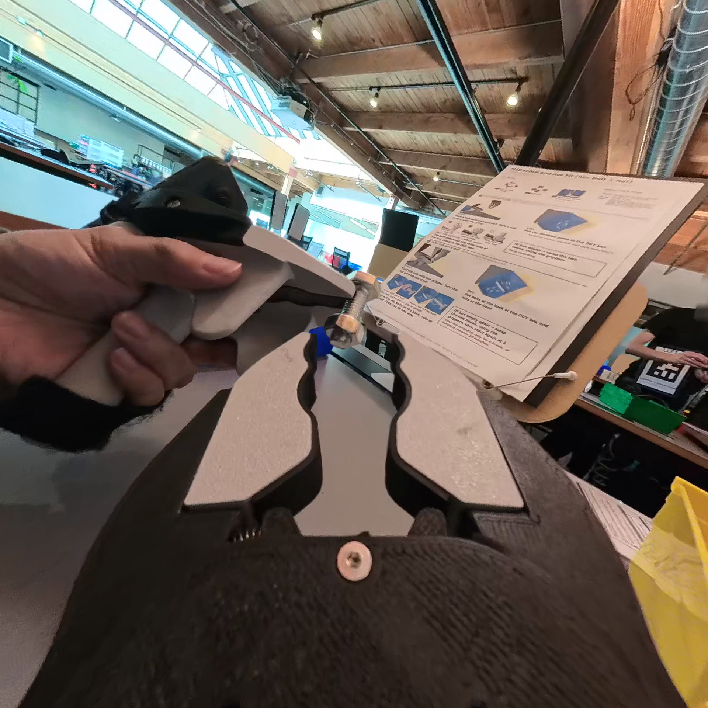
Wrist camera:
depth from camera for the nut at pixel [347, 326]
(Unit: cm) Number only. 14
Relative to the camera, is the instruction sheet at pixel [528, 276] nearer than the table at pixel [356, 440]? no
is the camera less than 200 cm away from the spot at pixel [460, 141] no
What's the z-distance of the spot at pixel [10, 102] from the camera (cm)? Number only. 412
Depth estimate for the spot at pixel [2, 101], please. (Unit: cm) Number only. 413
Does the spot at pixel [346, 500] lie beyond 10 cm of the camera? yes
